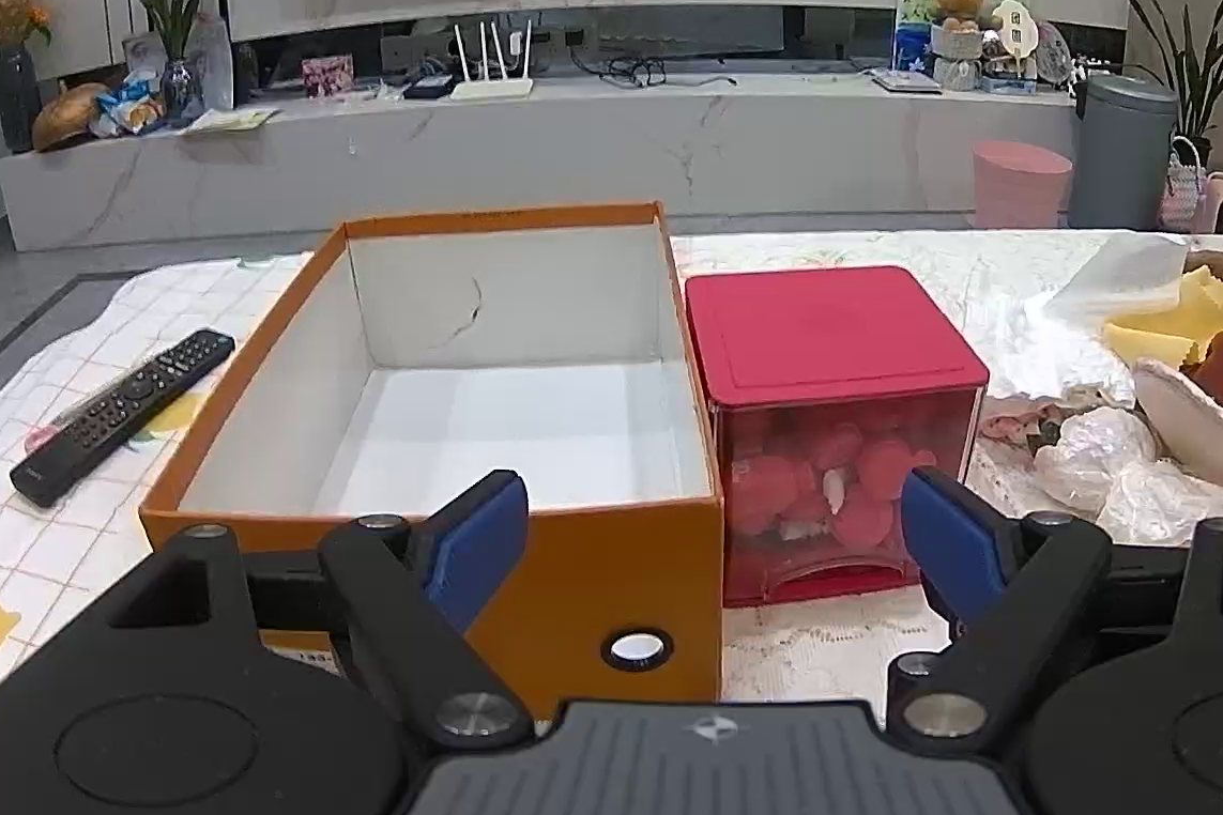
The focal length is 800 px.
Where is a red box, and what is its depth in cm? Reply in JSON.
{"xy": [838, 381], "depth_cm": 32.0}
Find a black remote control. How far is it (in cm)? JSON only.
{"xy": [107, 419], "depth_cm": 44.0}
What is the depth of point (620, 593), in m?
0.27
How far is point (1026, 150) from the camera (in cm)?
174.4
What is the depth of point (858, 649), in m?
0.34
